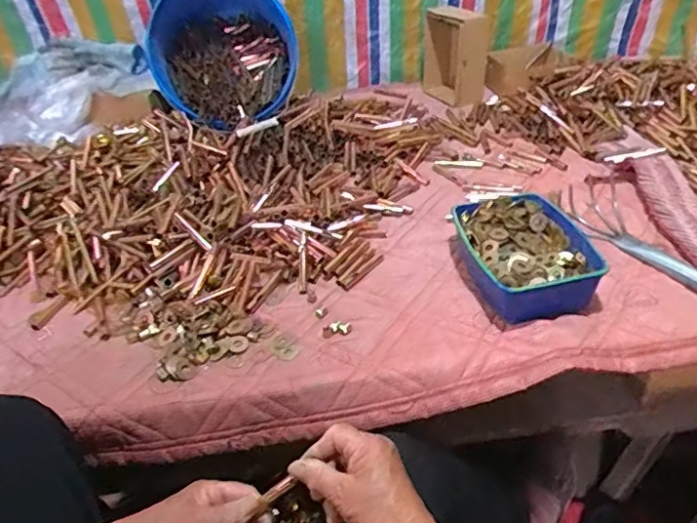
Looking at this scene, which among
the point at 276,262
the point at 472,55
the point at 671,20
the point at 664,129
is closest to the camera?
the point at 276,262

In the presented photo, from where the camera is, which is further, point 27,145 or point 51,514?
point 27,145

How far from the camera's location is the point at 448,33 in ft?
4.13

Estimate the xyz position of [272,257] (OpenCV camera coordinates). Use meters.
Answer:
(-0.106, -0.006, 0.791)

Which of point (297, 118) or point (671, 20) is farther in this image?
point (671, 20)

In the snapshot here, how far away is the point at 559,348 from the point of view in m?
0.62

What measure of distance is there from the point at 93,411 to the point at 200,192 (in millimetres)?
363

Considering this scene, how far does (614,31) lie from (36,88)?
129.0 cm

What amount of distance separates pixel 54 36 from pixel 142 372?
0.82m

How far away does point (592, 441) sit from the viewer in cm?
99.1

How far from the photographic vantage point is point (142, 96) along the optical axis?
1178mm

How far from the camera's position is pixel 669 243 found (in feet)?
2.52

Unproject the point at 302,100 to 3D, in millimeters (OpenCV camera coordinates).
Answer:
(-90, -320, 1115)

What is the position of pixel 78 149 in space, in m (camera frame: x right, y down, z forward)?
(-0.466, -0.193, 0.995)

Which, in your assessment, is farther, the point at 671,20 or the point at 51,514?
the point at 671,20

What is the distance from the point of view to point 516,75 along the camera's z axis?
3.937 feet

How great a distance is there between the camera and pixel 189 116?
1.04 metres

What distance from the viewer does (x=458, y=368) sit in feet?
2.06

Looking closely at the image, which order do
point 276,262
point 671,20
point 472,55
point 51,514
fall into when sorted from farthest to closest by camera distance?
point 671,20 → point 472,55 → point 276,262 → point 51,514

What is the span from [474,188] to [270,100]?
0.43 meters

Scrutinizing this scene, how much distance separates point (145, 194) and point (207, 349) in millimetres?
337

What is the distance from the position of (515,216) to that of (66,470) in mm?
628

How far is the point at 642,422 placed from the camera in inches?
28.34
